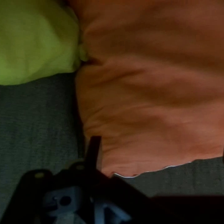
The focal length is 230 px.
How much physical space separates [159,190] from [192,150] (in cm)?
10.3

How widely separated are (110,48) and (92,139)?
15.0 cm

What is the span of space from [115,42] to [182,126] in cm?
12.3

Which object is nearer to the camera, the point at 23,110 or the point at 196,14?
the point at 196,14

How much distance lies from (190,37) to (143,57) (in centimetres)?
5.3

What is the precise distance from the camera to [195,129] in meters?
0.260

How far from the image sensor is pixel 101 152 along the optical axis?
0.475 feet

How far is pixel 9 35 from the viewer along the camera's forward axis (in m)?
0.207

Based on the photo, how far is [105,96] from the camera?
0.923 feet

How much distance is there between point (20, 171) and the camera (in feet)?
0.993

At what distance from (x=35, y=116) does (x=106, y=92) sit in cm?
11.7

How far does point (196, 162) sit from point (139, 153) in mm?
138

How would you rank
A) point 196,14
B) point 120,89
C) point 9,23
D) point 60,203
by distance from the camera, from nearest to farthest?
point 60,203 → point 9,23 → point 196,14 → point 120,89

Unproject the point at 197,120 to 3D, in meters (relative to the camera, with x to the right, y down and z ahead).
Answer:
(0.098, 0.009, 0.256)

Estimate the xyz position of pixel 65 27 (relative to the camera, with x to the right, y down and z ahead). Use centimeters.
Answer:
(-5.4, -9.8, 26.7)

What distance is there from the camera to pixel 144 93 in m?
0.259

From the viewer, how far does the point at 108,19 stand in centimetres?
26.2

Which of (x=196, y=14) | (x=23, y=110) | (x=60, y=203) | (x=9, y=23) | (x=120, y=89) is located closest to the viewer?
(x=60, y=203)

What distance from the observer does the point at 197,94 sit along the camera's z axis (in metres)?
0.247

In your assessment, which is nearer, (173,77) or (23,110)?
(173,77)

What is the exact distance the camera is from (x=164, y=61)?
0.803ft

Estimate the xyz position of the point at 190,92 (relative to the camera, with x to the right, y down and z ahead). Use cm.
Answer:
(8.6, -2.1, 24.8)

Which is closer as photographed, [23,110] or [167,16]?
[167,16]
